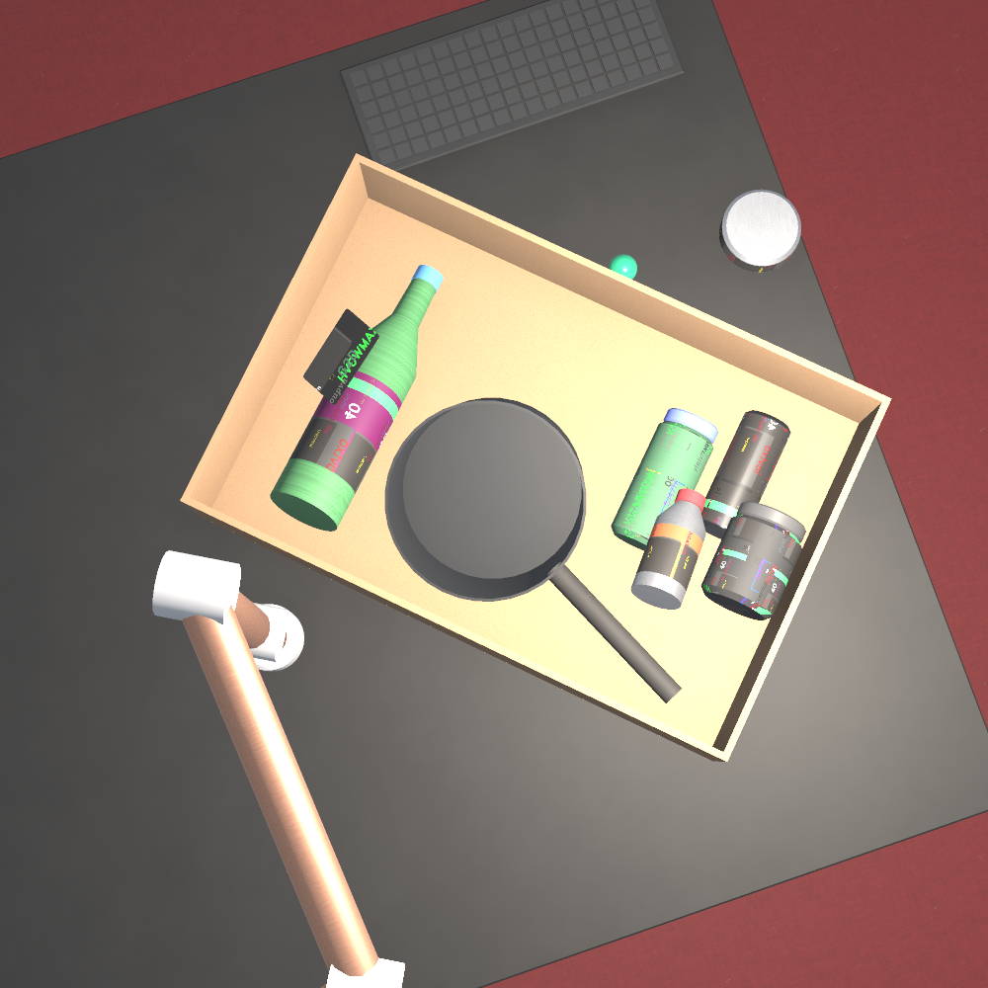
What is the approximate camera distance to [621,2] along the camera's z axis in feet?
6.312

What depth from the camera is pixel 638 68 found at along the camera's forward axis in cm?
191.6

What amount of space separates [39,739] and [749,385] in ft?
2.759

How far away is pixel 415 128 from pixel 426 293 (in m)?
0.196

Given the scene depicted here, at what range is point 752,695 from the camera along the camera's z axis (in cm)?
171.0

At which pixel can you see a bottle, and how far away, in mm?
[671,552], 1734 mm

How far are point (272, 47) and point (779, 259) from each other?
4.005 ft

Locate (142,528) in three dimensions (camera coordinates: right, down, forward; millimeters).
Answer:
(-375, 36, 1860)

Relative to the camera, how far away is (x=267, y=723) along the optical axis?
4.513 feet

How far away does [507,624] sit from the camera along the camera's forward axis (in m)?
1.839

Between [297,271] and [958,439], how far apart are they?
1296 millimetres

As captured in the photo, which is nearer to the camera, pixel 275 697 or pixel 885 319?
pixel 275 697

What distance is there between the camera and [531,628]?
183.8cm

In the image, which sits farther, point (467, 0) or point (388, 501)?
point (467, 0)

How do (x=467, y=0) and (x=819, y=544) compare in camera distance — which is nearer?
(x=819, y=544)

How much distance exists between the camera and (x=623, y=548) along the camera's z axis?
185.0 centimetres

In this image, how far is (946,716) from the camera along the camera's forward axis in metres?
1.825

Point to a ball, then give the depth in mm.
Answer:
(623,266), 1866 mm

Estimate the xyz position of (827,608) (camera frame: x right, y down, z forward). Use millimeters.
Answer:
(352, 121, 1842)
